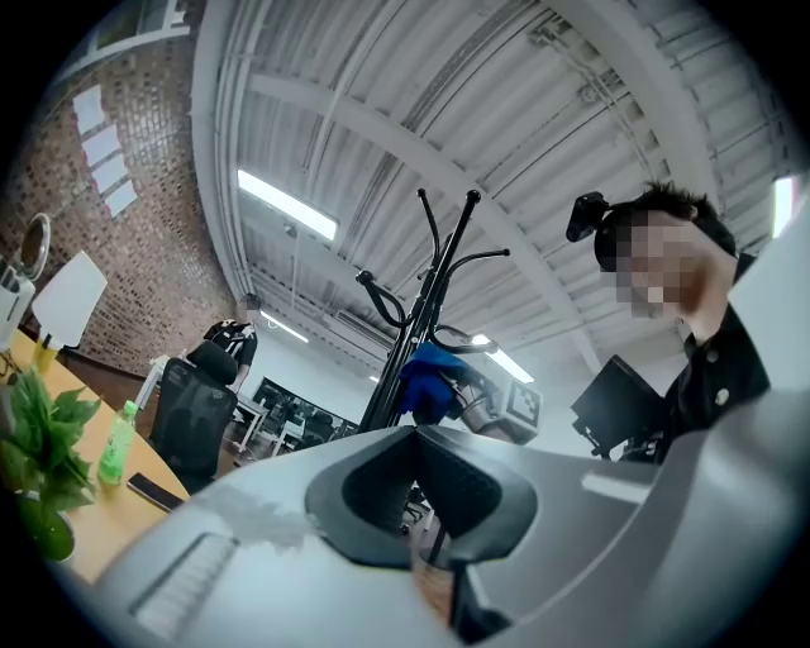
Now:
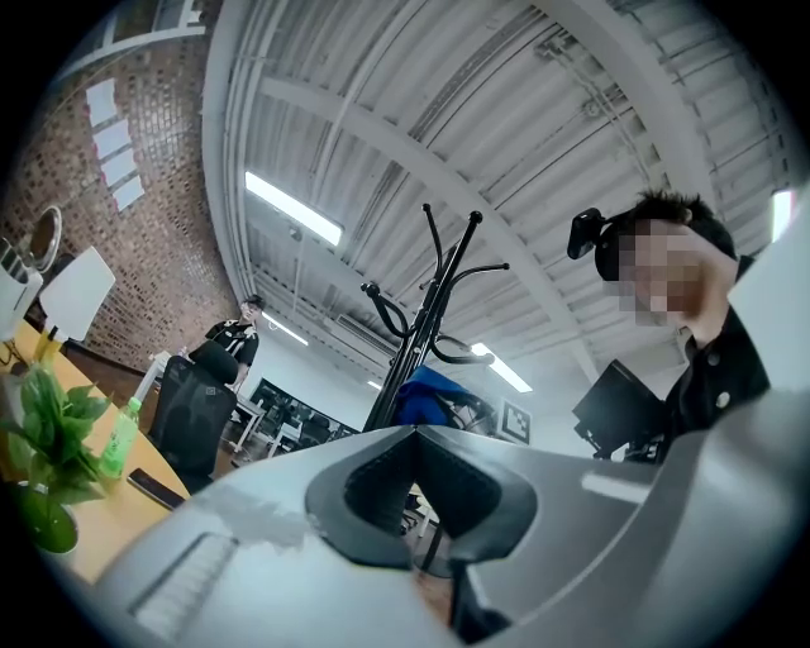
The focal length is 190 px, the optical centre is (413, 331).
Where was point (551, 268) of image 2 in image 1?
[551, 257]
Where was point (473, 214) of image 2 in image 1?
[471, 193]
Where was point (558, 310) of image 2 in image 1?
[559, 299]
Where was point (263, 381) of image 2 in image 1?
[265, 380]
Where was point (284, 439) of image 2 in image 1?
[287, 437]
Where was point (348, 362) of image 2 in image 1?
[349, 358]
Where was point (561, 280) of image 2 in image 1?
[561, 269]
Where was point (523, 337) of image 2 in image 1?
[524, 327]
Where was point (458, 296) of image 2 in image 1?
[457, 287]
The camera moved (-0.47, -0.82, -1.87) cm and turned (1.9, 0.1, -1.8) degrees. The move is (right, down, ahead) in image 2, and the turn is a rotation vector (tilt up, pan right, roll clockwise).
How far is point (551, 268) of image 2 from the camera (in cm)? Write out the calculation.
In image 1: (551, 257)
Lens distortion: too large to triangulate
Depth ≈ 160.8 cm
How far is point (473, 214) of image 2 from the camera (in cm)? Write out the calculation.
In image 1: (471, 193)
Lens distortion: too large to triangulate
Depth ≈ 26.4 cm
